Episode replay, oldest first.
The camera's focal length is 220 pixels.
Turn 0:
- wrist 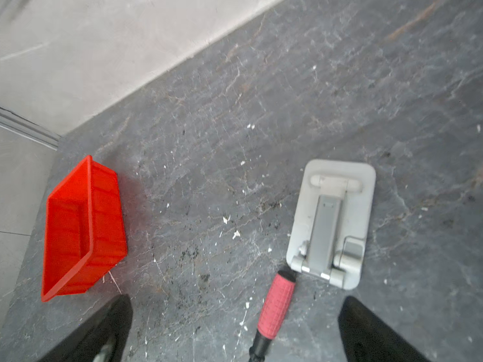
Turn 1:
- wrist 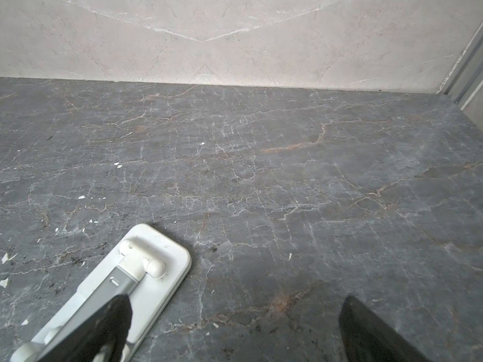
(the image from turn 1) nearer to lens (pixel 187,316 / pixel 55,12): Pixel 187,316
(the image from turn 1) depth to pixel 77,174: 10.2 in
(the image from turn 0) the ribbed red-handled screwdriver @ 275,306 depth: 8.0 in
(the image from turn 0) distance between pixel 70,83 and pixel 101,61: 4.8 in
